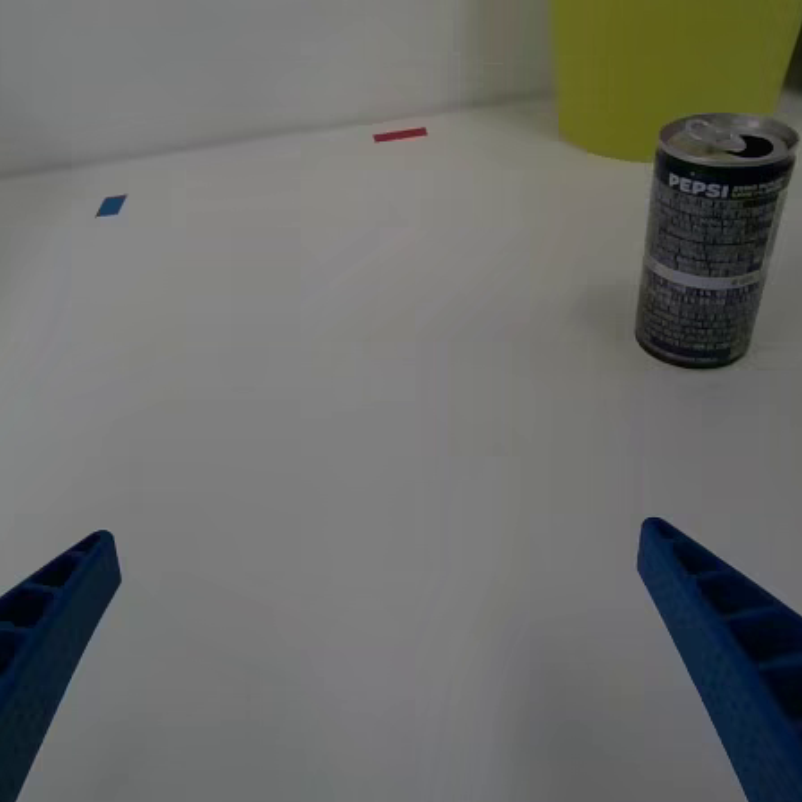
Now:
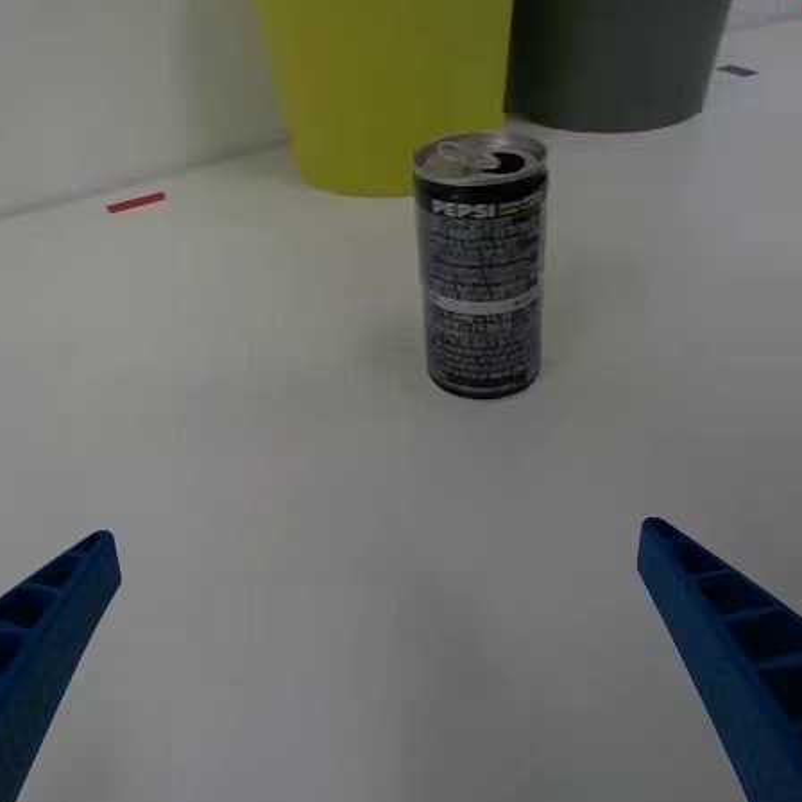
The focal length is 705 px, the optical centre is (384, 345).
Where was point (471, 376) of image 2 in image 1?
[675, 343]
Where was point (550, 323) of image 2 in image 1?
[772, 310]
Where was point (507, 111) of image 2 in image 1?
[792, 85]
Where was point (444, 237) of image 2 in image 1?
[674, 210]
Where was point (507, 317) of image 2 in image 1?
[722, 294]
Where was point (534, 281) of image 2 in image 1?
[757, 265]
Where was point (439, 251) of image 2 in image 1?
[667, 222]
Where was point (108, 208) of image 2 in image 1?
[374, 137]
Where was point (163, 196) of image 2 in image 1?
[425, 131]
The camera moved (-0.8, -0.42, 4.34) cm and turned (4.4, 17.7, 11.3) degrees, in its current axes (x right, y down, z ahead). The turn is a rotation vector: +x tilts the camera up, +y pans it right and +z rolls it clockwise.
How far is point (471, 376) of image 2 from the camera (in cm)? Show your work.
Same point in image 1: (675, 343)
Lens distortion: small
Corrected for the turn = (675, 343) rotated by (-4.4, -17.7, -11.3) degrees = (443, 363)
Shift in x = 443 − 471 = -28 px
Pixels from centre = 443 − 384 = 59 px
Depth = (focal length × move right − pixels from centre × move ahead) ÷ shift = (705 × (-0.8) − 59 × 4.34) ÷ (-28) = (-564 − 256.06) ÷ (-28) = -820.06 ÷ (-28) = 29.3 cm
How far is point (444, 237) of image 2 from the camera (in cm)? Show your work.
Same point in image 1: (674, 210)
Lens distortion: small
Corrected for the turn = (674, 210) rotated by (-4.4, -17.7, -11.3) degrees = (417, 243)
Shift in x = 417 − 444 = -27 px
Pixels from centre = 417 − 384 = 33 px
Depth = (focal length × move right − pixels from centre × move ahead) ÷ shift = (705 × (-0.8) − 33 × 4.34) ÷ (-27) = (-564 − 143.22) ÷ (-27) = -707.22 ÷ (-27) = 26.2 cm
